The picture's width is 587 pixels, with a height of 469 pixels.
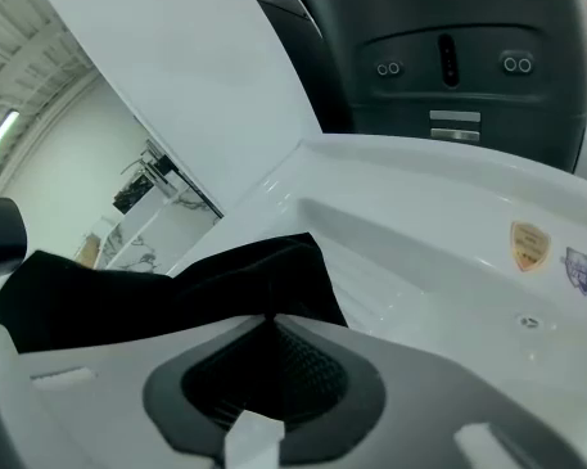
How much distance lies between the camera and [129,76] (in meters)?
0.141

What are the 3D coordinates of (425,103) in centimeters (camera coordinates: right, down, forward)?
(27.1, -25.3, 30.7)

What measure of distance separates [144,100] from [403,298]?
1.244ft

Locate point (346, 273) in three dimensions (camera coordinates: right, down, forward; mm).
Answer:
(66, 48, 241)

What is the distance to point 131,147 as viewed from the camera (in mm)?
2503

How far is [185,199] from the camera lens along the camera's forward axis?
18.97 inches

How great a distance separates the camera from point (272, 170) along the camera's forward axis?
1.051ft

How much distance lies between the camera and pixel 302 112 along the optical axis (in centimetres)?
31.7

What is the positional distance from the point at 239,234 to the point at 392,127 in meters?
0.423

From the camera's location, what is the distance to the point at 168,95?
182 mm

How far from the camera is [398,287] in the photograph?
20.3cm

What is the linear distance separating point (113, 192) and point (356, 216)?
407.8cm

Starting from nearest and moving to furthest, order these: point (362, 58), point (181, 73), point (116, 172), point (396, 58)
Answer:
1. point (181, 73)
2. point (396, 58)
3. point (362, 58)
4. point (116, 172)

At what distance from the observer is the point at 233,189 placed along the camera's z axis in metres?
0.293

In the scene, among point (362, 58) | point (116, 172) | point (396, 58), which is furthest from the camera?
point (116, 172)

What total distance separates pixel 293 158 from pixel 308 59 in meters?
0.350

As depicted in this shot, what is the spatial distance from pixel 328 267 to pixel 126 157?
3940 mm

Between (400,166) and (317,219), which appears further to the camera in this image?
(317,219)

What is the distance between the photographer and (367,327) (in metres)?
0.196

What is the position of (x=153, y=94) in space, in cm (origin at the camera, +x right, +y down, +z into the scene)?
(-16.9, -17.3, 16.9)

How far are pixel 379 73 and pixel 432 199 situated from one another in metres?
0.334

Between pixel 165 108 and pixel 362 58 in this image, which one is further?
pixel 362 58

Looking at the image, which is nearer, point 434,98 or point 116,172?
point 434,98
